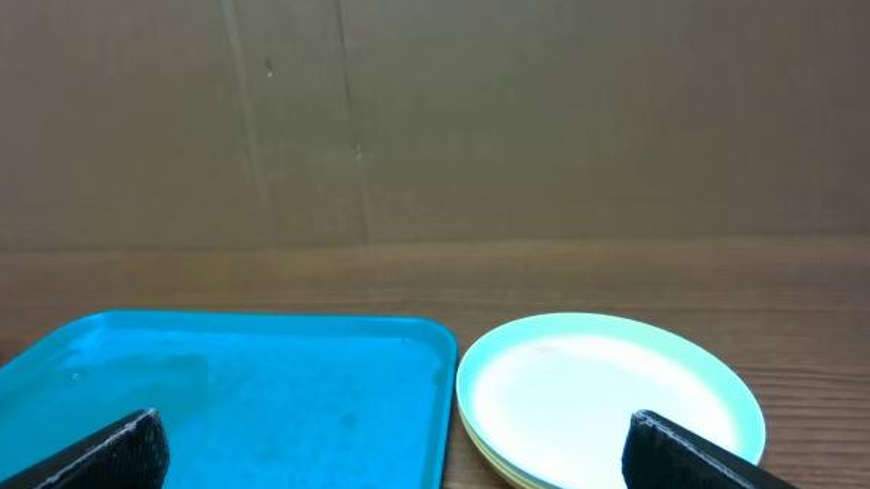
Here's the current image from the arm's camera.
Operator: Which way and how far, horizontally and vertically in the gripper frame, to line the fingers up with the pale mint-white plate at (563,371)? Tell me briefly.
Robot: It's 13.1 cm to the right and 16.3 cm down.
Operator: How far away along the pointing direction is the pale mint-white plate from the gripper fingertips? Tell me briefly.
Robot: Looks like 23.2 cm.
